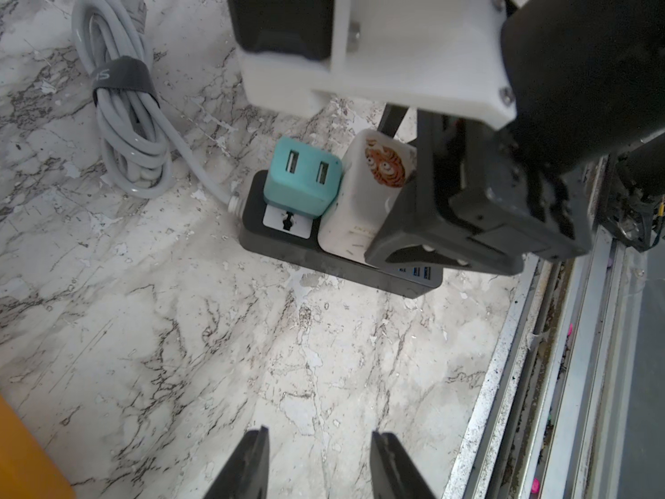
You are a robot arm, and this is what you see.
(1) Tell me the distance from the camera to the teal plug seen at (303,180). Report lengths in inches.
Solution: 6.5 in.
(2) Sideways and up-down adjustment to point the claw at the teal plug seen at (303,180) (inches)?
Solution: 0.3 in left and 2.2 in up.
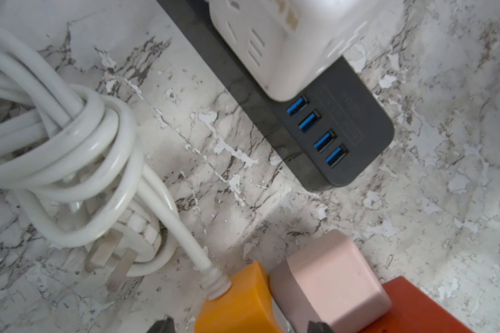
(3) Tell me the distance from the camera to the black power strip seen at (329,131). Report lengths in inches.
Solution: 5.1 in.
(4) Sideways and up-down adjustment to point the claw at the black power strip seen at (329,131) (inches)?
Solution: 1.9 in right and 2.3 in up.
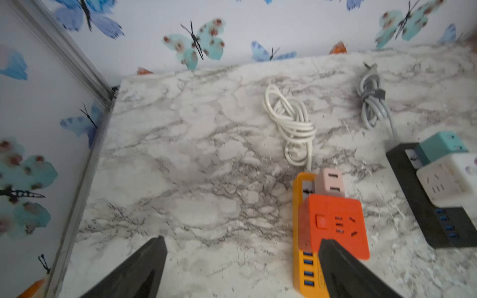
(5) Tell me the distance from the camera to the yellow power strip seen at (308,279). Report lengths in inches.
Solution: 8.5 in.
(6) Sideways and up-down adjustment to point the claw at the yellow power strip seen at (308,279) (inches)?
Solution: 3.5 in right and 5.9 in down.
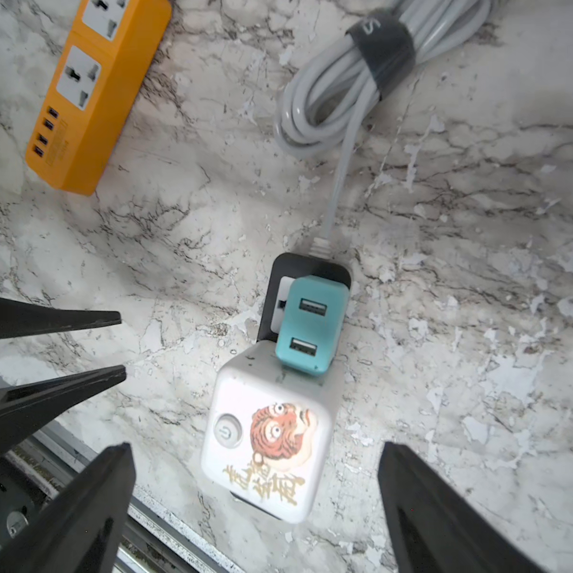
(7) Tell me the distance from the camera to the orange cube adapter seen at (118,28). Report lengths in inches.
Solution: 8.9 in.
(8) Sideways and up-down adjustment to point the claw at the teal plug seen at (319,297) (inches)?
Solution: 1.3 in right and 0.7 in up.
